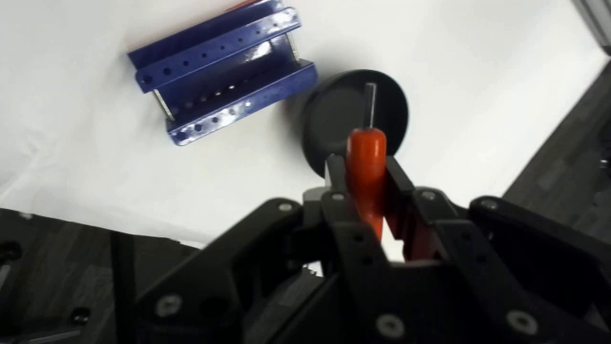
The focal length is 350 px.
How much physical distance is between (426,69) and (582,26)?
35.7cm

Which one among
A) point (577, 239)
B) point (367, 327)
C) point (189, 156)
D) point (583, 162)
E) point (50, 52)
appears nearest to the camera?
point (367, 327)

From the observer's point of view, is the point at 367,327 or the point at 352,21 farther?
the point at 352,21

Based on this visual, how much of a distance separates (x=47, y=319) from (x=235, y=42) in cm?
149.2

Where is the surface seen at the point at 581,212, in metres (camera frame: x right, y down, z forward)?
(1.787, 0.256, 2.282)

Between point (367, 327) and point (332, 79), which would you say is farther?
point (332, 79)

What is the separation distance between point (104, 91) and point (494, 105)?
0.638 m

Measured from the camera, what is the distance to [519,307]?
72mm

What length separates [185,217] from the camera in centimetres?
52.6

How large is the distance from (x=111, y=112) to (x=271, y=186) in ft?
0.796

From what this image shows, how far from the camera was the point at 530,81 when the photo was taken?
662mm

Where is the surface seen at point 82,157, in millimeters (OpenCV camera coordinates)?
(-289, -20, 451)

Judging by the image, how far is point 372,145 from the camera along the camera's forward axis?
0.147 metres

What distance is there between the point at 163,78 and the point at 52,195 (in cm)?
22.0

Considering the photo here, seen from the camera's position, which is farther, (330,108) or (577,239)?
(330,108)

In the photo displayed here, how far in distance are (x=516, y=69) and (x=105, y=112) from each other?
67.5 cm

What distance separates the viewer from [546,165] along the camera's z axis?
2.004 meters

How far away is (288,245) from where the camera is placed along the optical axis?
11.6cm

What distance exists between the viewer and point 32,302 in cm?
130.4

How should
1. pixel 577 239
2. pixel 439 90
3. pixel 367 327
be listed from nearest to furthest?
pixel 367 327 < pixel 577 239 < pixel 439 90

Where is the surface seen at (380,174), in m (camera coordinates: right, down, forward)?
(0.031, 0.000, 0.149)

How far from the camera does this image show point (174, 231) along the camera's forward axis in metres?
0.528

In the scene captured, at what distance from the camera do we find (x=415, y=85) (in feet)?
1.895
